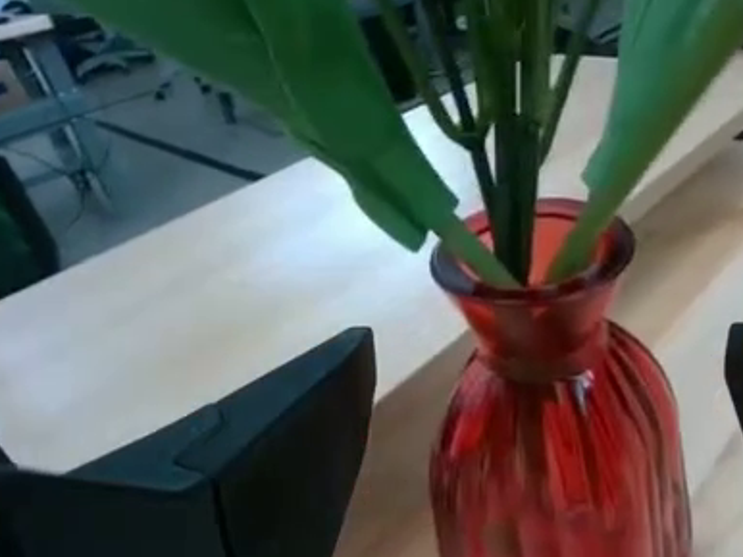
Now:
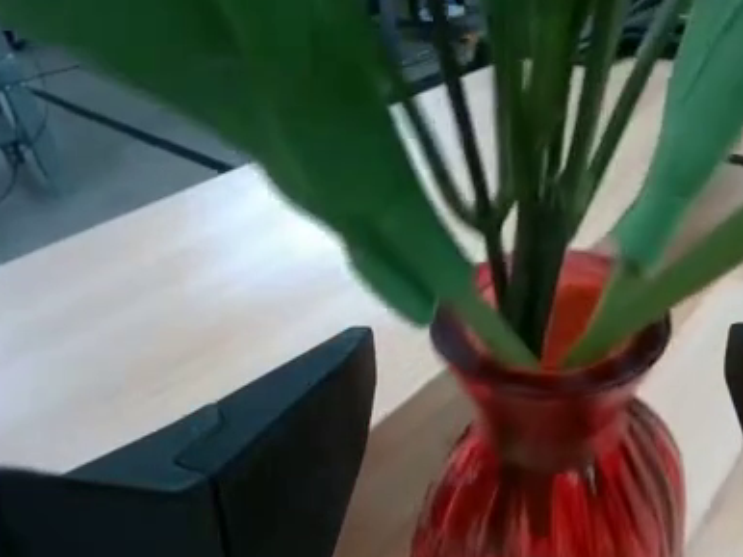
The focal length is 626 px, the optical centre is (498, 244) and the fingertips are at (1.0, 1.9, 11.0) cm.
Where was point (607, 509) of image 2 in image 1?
[593, 418]
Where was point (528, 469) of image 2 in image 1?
[522, 382]
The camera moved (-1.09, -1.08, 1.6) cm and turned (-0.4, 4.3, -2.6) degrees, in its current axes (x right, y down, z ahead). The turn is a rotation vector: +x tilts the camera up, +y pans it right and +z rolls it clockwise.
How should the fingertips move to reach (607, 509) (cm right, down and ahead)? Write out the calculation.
Match in image 1: (593, 418)
Lens distortion: small
With the camera's turn undone = (593, 418) rotated by (0.4, -4.3, 2.6) degrees = (537, 415)
Disparity in y = 415 - 509 = -94 px
Pixels from centre = 415 - 244 = 171 px
Depth = (focal length · move down - pixels from centre · move ahead) / disparity = (626 · (-1.08) - 171 · 1.6) / (-94) = (-676.08 - 273.6) / (-94) = -949.68 / (-94) = 10.1 cm
Right of the camera = (x - centre x) · depth / focal length = (607 - 498) · 10.1 / 626 = 1.8 cm
Down from the camera = (y - centre y) · depth / focal length = (509 - 244) · 10.1 / 626 = 4.3 cm
Offset = (right, down, depth) - fingertips = (1.8, 4.3, 10.1) - (1.0, 1.9, 11.0) = (0.8, 2.4, -0.9) cm
Would the fingertips close on that exact spot? no
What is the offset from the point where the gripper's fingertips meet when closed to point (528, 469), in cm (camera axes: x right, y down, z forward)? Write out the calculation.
Match in image 1: (522, 382)
Lens distortion: small
With the camera's turn undone = (522, 382) rotated by (0.4, -4.3, 2.6) degrees = (469, 377)
Disparity in y = 377 - 469 = -92 px
Pixels from centre = 377 - 244 = 133 px
Depth = (focal length · move down - pixels from centre · move ahead) / disparity = (626 · (-1.08) - 133 · 1.6) / (-92) = (-676.08 - 212.8) / (-92) = -888.88 / (-92) = 9.7 cm
Right of the camera = (x - centre x) · depth / focal length = (528 - 498) · 9.7 / 626 = 0.5 cm
Down from the camera = (y - centre y) · depth / focal length = (469 - 244) · 9.7 / 626 = 3.5 cm
Offset = (right, down, depth) - fingertips = (0.5, 3.5, 9.7) - (1.0, 1.9, 11.0) = (-0.5, 1.6, -1.3) cm
Would the fingertips close on that exact spot? maybe
